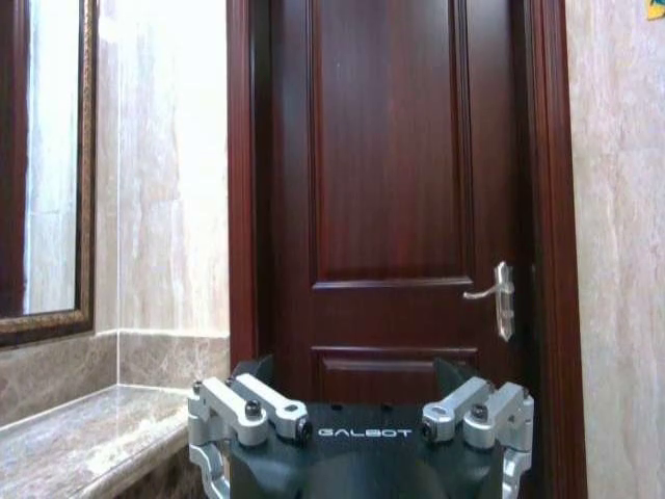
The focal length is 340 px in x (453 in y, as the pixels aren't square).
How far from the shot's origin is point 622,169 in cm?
69.2

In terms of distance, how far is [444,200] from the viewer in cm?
89.3

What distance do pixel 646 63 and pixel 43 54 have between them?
1689 mm

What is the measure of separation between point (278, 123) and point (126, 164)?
480 mm

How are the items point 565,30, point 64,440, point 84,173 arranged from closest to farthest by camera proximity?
point 64,440
point 565,30
point 84,173

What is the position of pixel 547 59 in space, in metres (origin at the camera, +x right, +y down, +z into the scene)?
(0.470, -0.324, 0.745)

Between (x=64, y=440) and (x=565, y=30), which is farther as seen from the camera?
(x=565, y=30)

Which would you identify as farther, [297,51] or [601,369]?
[297,51]

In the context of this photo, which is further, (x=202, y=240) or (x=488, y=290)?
(x=202, y=240)

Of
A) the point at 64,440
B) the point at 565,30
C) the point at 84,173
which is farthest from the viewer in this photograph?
the point at 84,173

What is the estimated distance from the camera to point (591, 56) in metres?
0.713

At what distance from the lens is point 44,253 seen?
1096 mm

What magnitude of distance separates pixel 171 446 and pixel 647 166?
106.2cm

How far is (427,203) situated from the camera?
2.971 feet

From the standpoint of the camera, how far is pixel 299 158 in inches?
39.34

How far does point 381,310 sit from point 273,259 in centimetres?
33.8

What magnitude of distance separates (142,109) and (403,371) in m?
0.967

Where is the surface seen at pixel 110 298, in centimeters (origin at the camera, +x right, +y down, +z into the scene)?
(-67.2, 10.1, 99.9)

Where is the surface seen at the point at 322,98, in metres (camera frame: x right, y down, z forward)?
(-0.040, -0.342, 0.989)

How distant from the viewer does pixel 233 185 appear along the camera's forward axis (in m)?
0.927

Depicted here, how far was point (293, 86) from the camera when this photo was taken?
101.0 cm

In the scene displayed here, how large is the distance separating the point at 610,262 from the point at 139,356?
3.959ft

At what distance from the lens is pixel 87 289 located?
2.990 feet
